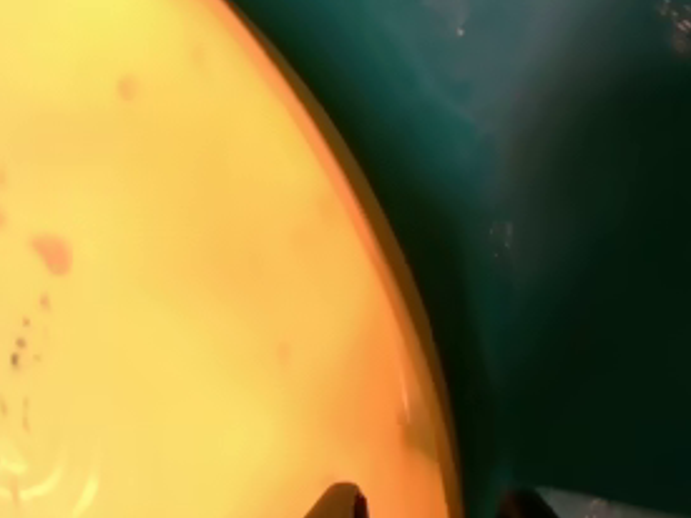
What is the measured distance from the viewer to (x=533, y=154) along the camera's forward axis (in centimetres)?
9.8

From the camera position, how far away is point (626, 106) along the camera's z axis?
9.1 centimetres

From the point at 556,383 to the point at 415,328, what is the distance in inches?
0.76

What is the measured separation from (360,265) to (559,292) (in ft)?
0.083

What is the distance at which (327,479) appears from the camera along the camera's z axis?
0.378 ft

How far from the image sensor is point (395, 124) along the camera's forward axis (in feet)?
0.343

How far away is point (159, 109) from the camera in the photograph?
0.113m

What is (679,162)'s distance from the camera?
0.090 meters

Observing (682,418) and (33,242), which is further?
(33,242)

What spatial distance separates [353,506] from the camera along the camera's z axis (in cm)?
8.8

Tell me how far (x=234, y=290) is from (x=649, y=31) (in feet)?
0.209

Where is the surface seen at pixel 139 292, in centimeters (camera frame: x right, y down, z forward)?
(-3.0, 0.5, 12.3)

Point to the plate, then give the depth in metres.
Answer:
(8,235), 0.132 metres

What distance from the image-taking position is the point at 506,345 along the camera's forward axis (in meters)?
0.104

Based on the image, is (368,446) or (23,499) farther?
(23,499)

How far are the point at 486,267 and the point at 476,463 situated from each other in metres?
0.027

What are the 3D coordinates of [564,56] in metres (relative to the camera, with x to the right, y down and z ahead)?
(0.026, -0.024, 0.093)

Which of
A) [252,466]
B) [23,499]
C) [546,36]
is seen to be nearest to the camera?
[546,36]
